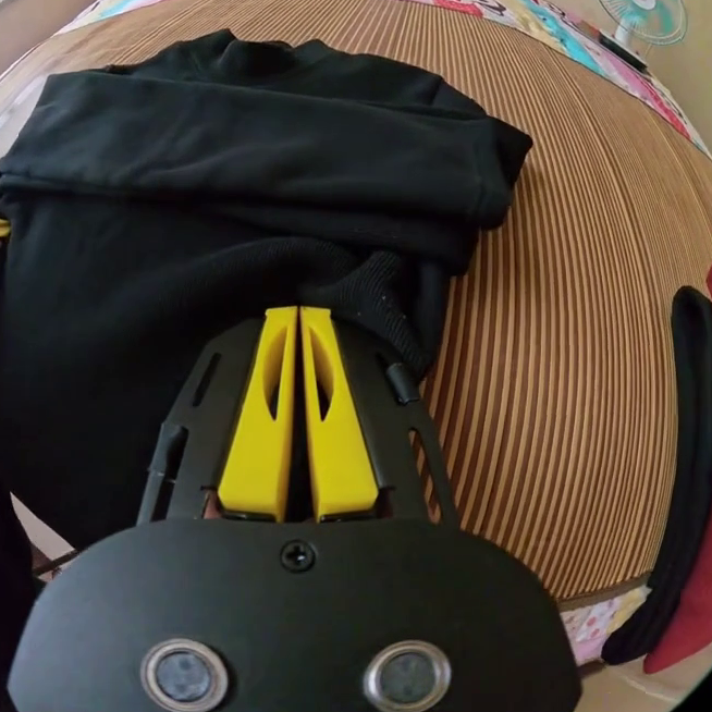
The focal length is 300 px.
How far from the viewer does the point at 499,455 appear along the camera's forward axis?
0.616 ft

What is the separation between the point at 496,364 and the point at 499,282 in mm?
61

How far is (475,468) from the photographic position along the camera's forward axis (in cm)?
18.4

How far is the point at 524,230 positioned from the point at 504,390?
0.137 m

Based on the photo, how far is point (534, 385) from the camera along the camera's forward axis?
20.0 cm

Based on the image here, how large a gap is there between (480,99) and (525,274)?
24.9 centimetres

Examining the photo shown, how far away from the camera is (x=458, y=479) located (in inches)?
7.12

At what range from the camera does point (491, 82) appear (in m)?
0.296

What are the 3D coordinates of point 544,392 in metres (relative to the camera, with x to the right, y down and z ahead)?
(0.136, 0.028, 0.201)

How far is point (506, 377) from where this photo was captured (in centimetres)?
19.9

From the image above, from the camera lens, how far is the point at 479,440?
7.42 inches

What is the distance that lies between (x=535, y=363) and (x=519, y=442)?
5.6cm

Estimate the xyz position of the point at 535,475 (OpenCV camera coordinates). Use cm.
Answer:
(12.6, 8.2, 18.8)

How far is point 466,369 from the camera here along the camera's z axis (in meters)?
0.197

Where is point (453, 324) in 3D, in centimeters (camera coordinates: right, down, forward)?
(6.6, -2.0, 20.2)

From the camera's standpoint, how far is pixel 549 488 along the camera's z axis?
188 mm
